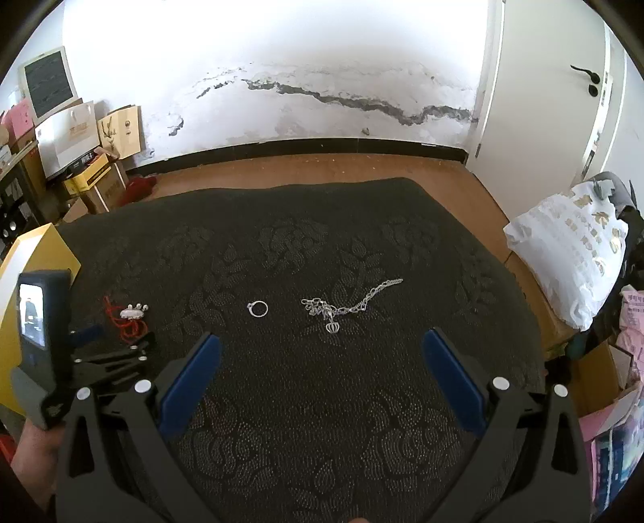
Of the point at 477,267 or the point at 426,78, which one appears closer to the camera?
the point at 477,267

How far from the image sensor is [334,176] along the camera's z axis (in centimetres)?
129.2

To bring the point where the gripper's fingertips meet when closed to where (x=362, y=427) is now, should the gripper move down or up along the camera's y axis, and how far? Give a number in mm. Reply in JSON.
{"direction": "down", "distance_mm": 104}

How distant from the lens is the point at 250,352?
221 millimetres

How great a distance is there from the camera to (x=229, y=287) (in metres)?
0.272

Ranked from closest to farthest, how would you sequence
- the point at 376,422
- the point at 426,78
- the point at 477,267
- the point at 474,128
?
the point at 376,422 → the point at 477,267 → the point at 426,78 → the point at 474,128

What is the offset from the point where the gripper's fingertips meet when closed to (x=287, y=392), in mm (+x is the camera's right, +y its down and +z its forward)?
(-33, 78, 68)

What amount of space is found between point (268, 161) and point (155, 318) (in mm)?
1388

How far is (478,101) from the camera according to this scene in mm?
1146

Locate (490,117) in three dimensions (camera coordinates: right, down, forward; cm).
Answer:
(104.7, -91.6, 107.6)

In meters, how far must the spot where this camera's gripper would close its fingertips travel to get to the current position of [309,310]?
0.127

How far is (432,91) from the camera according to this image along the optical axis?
116.4cm

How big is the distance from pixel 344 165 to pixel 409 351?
1341 mm

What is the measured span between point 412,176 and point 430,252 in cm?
118.9

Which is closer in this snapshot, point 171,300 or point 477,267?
point 171,300

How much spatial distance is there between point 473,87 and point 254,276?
1.797m

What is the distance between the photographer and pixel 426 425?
172mm

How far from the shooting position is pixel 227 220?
13.76 inches

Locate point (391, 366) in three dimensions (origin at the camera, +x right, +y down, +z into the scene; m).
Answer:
(0.064, 0.097, 0.213)

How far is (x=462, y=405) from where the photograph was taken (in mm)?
66

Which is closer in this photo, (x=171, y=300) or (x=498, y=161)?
(x=171, y=300)

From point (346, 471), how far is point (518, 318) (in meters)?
0.266

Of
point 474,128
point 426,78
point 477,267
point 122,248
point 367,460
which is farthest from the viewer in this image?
point 474,128

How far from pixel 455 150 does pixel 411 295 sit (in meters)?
1.698

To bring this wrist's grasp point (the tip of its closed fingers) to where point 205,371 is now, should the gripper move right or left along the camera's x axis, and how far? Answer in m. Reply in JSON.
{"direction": "left", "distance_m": 0.050}

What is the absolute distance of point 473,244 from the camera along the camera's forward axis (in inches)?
12.63

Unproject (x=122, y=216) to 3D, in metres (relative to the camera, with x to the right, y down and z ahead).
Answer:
(-0.409, -0.096, 0.374)
